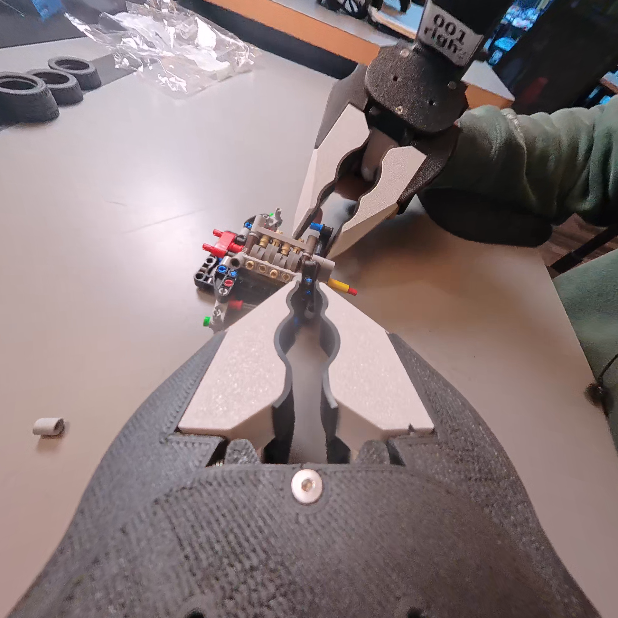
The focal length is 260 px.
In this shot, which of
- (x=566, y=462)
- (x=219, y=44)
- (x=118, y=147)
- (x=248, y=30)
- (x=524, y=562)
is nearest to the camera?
(x=524, y=562)

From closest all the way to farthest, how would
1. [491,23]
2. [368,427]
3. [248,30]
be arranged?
[368,427]
[491,23]
[248,30]

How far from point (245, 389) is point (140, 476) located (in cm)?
2.9

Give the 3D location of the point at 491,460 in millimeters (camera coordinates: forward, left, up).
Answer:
(58, -41, -34)

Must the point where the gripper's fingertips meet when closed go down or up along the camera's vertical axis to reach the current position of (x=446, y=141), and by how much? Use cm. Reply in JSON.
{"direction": "up", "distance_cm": 10.7}

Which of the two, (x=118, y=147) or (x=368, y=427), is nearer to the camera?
(x=368, y=427)

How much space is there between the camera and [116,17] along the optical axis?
1.202 ft

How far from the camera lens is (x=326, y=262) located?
173mm

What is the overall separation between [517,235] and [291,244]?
12.12 inches

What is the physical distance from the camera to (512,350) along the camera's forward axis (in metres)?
0.228

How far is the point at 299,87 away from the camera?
0.449m

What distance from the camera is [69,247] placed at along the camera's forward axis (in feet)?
0.590

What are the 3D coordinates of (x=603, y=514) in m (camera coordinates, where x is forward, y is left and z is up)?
(0.167, -0.189, -0.132)

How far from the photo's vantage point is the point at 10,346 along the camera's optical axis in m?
0.140

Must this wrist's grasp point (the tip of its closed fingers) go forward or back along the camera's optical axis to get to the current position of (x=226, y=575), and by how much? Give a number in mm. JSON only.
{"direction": "back", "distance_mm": 113}

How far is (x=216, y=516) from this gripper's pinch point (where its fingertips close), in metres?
0.119

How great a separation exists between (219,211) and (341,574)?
250 millimetres

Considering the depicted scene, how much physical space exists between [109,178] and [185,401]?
0.817 ft

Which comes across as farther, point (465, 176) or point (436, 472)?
point (465, 176)

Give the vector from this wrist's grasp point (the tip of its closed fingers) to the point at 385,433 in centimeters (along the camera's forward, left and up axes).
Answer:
(-8.9, -1.9, -4.5)

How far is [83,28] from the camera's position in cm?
33.3

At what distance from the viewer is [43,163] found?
21.6 centimetres

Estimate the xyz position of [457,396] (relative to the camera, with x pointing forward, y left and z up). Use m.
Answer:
(0.073, -0.042, -0.025)

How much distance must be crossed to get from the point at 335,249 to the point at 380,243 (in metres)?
0.101

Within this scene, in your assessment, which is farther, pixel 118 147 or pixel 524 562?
pixel 118 147

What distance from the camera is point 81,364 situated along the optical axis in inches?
5.63

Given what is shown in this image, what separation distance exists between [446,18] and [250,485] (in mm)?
251
